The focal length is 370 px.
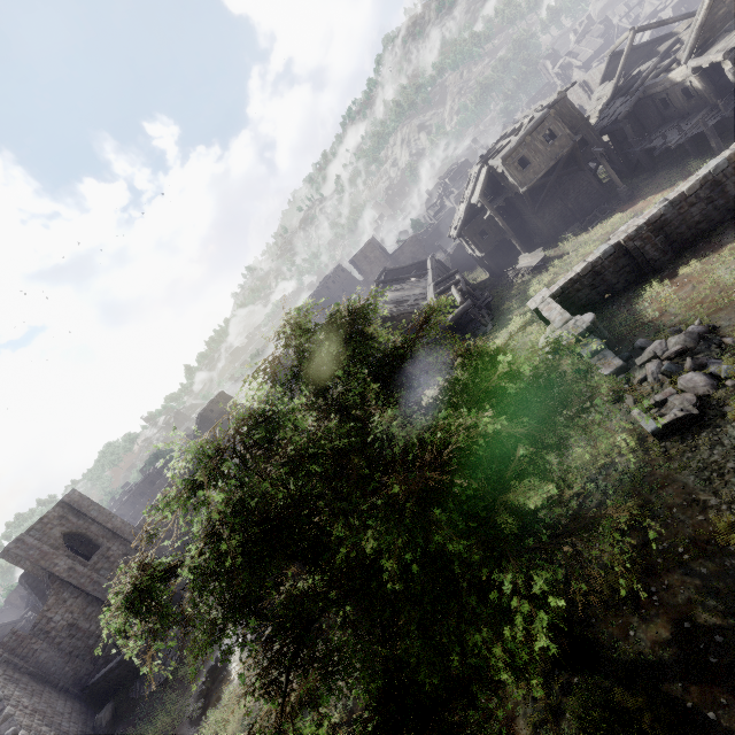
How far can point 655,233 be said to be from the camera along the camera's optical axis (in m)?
17.3

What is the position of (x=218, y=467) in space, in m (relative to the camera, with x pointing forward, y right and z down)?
(3.77, -1.52, 1.03)

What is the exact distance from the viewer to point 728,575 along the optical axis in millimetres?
7453

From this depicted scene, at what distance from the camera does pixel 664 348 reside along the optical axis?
13.0 m

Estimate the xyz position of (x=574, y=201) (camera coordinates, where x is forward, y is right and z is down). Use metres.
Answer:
(31.03, 17.50, -14.01)

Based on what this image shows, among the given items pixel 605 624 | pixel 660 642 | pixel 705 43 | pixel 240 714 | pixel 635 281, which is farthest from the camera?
pixel 705 43

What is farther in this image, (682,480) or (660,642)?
(682,480)

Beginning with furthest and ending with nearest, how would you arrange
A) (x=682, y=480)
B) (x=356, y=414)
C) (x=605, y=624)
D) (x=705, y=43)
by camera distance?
(x=705, y=43) → (x=682, y=480) → (x=605, y=624) → (x=356, y=414)

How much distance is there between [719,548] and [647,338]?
9.38 m

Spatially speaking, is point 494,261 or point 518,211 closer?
point 518,211

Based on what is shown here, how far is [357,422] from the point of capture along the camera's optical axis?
19.2 ft

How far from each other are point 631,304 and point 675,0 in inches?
2594

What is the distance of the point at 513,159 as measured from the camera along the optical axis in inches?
1116

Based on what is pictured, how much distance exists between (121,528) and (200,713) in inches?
764

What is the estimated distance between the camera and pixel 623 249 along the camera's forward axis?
1802 centimetres

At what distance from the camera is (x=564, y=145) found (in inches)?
1093

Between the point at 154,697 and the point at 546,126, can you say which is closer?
the point at 154,697

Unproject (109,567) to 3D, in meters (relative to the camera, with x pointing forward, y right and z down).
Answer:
(29.02, -20.36, 15.82)

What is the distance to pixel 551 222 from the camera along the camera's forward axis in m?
31.8

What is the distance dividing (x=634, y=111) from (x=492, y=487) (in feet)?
127

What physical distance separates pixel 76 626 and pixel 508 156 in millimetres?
46058

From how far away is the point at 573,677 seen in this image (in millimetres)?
8180

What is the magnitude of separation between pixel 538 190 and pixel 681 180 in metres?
9.88
